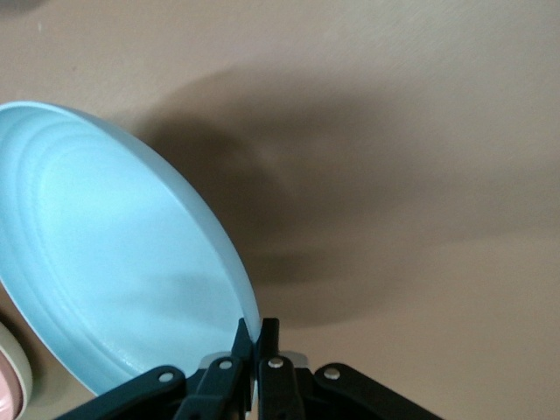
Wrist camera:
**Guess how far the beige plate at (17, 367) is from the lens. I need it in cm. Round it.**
The image puts the beige plate at (17, 367) at a depth of 35 cm.

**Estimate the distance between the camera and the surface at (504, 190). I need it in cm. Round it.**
The camera is separated from the surface at (504, 190) by 21 cm.

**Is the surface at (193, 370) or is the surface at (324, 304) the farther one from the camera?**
Ranking the surface at (193, 370) and the surface at (324, 304) by depth, the farther comes out as the surface at (324, 304).

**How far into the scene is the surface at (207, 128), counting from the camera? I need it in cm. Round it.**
Looking through the camera, the surface at (207, 128) is about 23 cm away.

